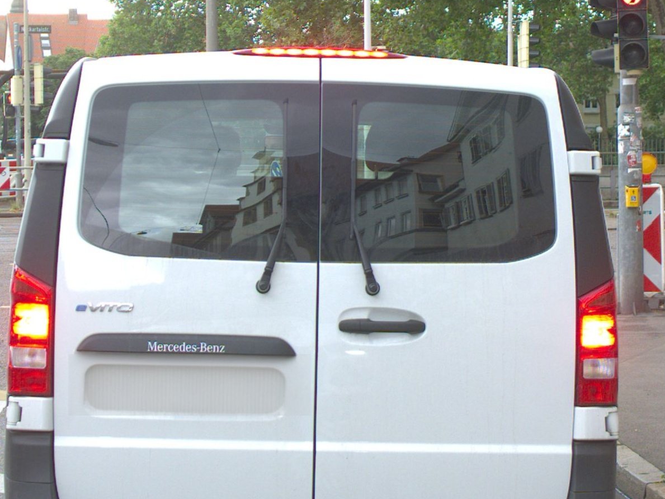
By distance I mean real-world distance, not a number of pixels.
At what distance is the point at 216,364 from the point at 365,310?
0.43 meters

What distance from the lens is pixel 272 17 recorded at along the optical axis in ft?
158

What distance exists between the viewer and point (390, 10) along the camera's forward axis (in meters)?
49.6

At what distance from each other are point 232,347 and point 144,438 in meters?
0.35

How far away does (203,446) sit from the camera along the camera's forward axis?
16.9 feet

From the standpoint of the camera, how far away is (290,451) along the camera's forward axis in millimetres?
5167

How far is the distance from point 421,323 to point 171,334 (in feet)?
2.23

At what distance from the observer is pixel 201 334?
5.14 m

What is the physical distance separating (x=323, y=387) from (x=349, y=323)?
0.61 feet

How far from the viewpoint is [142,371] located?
513cm

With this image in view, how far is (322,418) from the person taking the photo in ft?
17.0

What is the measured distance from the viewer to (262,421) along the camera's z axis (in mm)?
5134

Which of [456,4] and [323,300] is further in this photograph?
[456,4]

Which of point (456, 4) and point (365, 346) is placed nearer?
point (365, 346)

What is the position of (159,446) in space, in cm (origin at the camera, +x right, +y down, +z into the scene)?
(-46, 52, 513)

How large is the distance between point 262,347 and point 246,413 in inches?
7.1

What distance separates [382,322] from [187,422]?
1.93ft

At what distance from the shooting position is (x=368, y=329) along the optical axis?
5177mm

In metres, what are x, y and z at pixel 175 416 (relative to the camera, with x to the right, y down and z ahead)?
(-0.43, 0.45, 5.18)

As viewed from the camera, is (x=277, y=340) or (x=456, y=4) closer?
(x=277, y=340)

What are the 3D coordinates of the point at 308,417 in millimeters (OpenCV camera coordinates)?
(-65, 452, 5187)
